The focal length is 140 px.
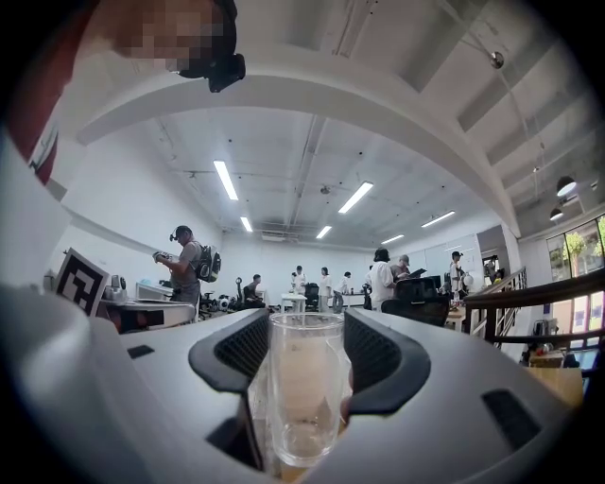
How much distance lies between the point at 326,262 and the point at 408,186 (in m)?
4.181

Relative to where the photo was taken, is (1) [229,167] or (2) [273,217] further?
(2) [273,217]

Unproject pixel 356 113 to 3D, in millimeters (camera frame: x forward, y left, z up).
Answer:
(717, -321, 818)

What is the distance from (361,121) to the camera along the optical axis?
763 millimetres

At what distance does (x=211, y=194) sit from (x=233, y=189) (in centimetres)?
171.3

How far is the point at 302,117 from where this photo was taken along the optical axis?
1815mm

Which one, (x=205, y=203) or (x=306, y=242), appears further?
(x=306, y=242)

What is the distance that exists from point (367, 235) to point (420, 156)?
4562 millimetres

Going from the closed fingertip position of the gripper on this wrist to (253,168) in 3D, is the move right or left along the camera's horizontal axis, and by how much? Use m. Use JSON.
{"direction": "left", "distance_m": 1.165}

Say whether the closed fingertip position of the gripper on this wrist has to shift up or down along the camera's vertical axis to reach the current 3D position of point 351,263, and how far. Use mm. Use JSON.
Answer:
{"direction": "down", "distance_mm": 975}

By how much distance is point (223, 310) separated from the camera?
3.987 meters

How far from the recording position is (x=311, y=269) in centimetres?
593.6

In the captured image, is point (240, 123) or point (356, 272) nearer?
point (240, 123)

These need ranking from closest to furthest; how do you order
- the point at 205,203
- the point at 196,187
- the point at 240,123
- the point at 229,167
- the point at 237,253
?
the point at 240,123 → the point at 229,167 → the point at 196,187 → the point at 205,203 → the point at 237,253

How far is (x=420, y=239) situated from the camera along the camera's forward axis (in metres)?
4.833

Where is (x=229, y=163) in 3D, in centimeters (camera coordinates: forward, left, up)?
(262.3, 166.5, 165.6)

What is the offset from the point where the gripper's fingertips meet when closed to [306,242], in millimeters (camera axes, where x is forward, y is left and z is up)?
(6112, 6, -40)

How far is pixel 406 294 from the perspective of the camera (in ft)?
2.821

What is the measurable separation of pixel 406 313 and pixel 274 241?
5.674 metres

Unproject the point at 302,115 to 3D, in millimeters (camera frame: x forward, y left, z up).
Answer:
(1787, 78, 1915)

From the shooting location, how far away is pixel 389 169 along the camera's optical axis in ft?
9.541

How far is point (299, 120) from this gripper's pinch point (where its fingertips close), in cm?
262.0

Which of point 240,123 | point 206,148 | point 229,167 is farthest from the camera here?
point 229,167

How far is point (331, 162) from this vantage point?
287.5 centimetres

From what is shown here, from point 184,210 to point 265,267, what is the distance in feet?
11.738

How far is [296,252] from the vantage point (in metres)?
6.060

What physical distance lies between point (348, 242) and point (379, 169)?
3.909 metres
